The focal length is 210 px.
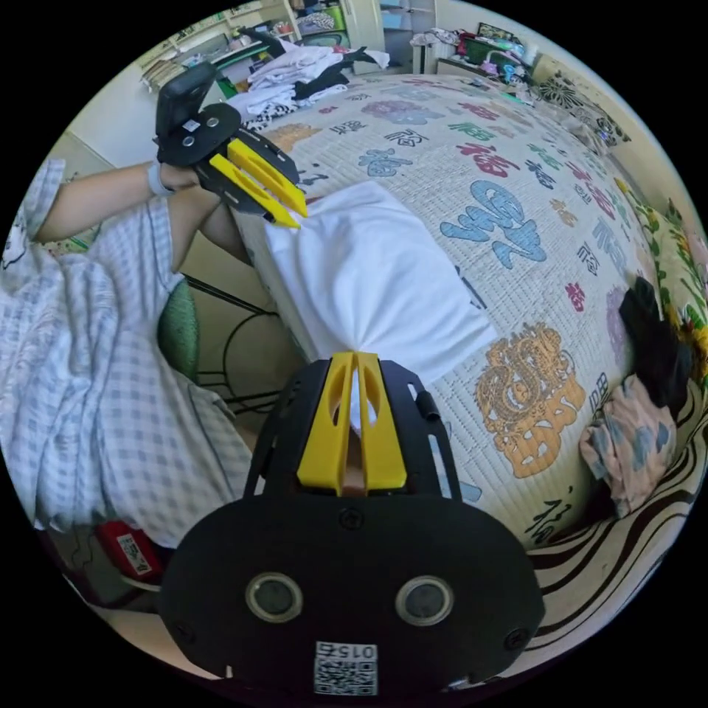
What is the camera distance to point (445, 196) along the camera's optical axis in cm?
21.6

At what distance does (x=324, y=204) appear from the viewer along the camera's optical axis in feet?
0.724

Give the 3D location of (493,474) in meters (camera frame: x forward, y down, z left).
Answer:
(0.180, 0.131, -0.161)

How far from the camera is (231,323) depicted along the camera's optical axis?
76.1cm

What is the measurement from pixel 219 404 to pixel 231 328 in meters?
0.625

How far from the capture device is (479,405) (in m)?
0.191

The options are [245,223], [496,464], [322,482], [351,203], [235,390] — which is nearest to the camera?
[322,482]

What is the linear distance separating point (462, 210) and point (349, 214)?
0.504 ft

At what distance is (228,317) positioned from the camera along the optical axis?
76.7 centimetres

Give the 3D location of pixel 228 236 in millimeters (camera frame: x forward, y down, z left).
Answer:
(414, -305, 307)

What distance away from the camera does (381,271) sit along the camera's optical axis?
0.619 feet

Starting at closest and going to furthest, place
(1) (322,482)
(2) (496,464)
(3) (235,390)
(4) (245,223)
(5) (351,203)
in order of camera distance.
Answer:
(1) (322,482)
(2) (496,464)
(5) (351,203)
(4) (245,223)
(3) (235,390)

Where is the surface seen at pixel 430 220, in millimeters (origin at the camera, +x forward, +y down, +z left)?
(216, -174, -100)

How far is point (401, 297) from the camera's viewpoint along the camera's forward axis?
18.6 cm

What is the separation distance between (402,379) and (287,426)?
5.6cm

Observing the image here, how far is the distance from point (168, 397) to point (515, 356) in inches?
14.88

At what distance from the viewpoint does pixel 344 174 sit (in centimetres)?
24.3

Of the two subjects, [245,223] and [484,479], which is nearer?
[484,479]

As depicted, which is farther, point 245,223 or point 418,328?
point 245,223

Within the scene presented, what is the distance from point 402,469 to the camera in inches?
2.39

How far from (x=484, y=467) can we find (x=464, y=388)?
0.095 meters

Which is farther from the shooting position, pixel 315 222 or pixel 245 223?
pixel 245 223

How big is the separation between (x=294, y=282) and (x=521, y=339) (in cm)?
26.2
